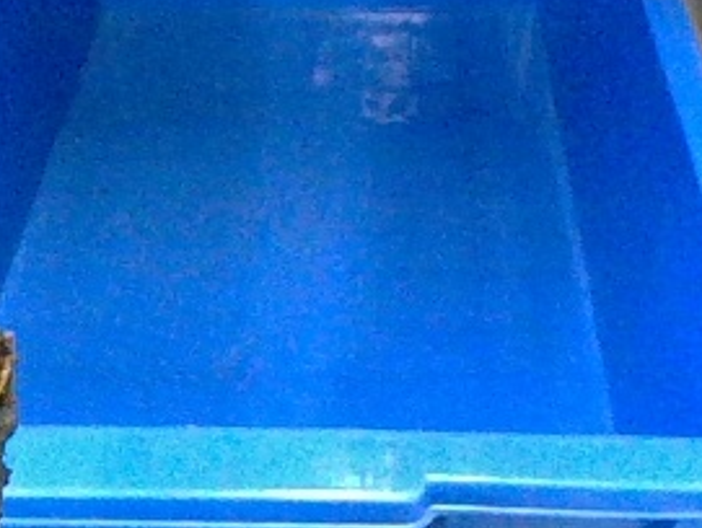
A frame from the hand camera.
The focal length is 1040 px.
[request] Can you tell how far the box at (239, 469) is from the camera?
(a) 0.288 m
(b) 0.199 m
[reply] a
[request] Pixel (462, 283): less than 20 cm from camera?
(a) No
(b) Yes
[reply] a
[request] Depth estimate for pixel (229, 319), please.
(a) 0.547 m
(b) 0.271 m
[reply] a
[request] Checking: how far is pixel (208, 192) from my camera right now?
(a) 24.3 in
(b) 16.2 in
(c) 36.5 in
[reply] a
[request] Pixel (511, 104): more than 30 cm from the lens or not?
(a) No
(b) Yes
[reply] b
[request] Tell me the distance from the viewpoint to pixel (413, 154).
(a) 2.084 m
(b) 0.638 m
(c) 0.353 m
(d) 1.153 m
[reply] b
